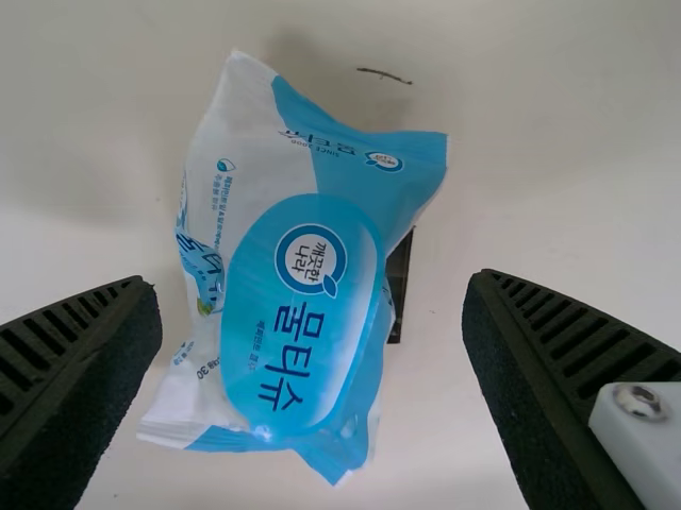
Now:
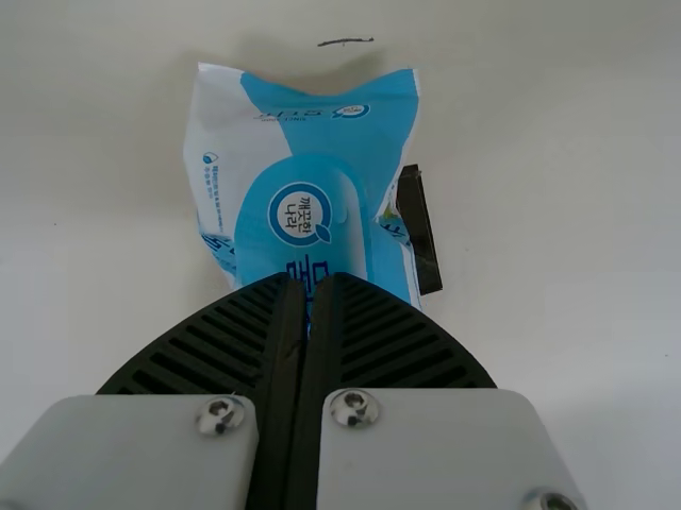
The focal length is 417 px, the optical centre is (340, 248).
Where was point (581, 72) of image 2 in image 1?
[582, 182]
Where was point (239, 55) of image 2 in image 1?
[271, 49]
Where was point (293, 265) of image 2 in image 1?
[286, 309]
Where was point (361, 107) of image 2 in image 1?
[394, 160]
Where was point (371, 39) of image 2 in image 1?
[410, 83]
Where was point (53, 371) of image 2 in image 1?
out of view
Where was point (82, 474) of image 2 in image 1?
out of view
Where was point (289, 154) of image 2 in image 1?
[315, 191]
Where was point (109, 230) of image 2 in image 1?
[58, 187]
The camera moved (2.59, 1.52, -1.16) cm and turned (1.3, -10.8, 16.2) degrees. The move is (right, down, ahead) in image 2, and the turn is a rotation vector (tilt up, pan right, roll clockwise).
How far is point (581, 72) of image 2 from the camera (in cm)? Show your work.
Same point in image 1: (582, 182)
Lens distortion: small
With the camera's turn undone = (582, 182) rotated by (-1.3, 10.8, -16.2) degrees = (666, 98)
Shift in x = 666 - 581 = 85 px
Pixels from centre = 666 - 340 = 326 px
Depth = (focal length * move right - pixels from centre * move ahead) / shift = (417 * 2.59 - 326 * (-1.16)) / 85 = (1080.03 - (-378.16)) / 85 = 1458.19 / 85 = 17.2 cm
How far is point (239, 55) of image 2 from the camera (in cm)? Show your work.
Same point in image 1: (271, 49)
Lens distortion: small
With the camera's turn undone = (271, 49) rotated by (-1.3, 10.8, -16.2) degrees = (300, 80)
Shift in x = 300 - 239 = 61 px
Pixels from centre = 300 - 340 = -40 px
Depth = (focal length * move right - pixels from centre * move ahead) / shift = (417 * 2.59 - (-40) * (-1.16)) / 61 = (1080.03 - 46.4) / 61 = 1033.63 / 61 = 16.9 cm
